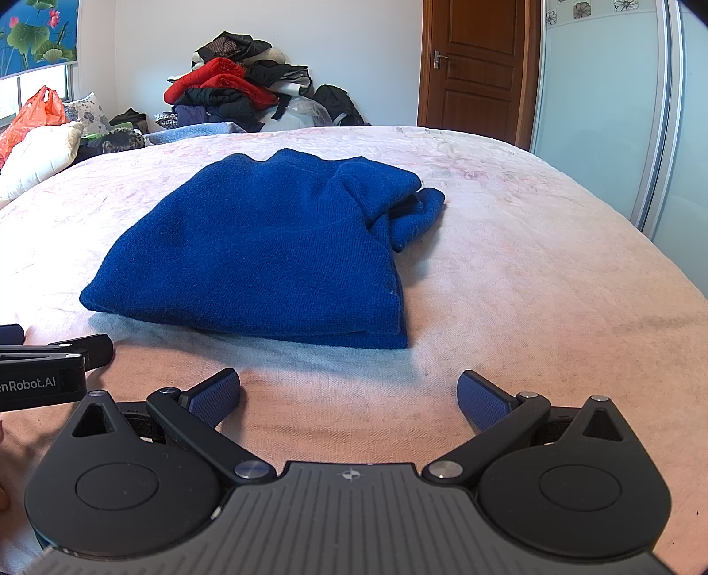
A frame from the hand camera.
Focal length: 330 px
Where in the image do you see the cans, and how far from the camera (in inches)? cans not visible
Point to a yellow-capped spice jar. not in this picture
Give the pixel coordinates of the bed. <531, 230>
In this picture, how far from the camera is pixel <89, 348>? 5.2 inches
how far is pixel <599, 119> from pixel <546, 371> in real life 40.7 inches
